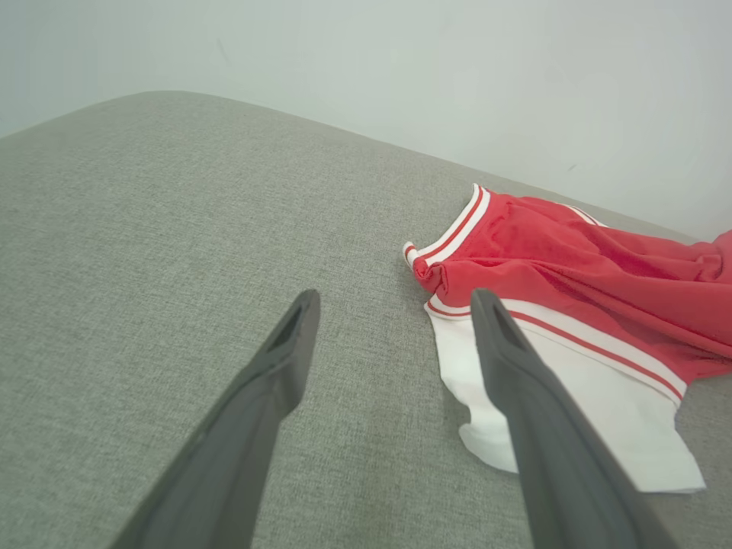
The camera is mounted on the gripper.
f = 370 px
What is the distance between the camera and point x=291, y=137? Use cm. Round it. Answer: Approx. 38 cm
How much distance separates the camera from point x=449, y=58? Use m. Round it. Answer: Approx. 0.54 m
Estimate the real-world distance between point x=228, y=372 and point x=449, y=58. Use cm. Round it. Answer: Approx. 55 cm
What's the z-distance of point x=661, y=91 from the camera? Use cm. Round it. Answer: Approx. 51 cm
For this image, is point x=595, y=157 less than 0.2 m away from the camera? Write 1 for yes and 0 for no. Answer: 0
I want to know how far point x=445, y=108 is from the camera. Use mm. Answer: Approx. 580 mm
